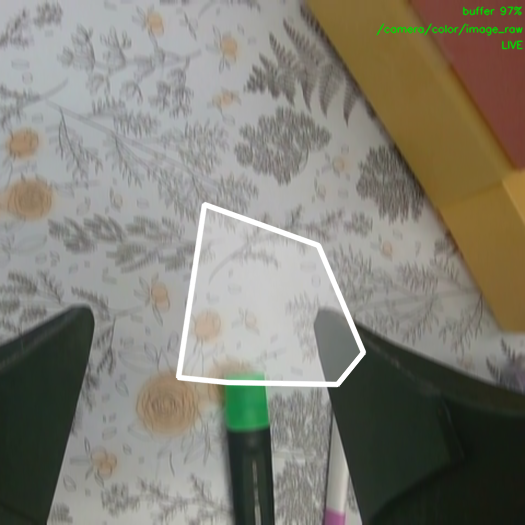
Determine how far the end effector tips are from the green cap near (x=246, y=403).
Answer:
~135 millimeters
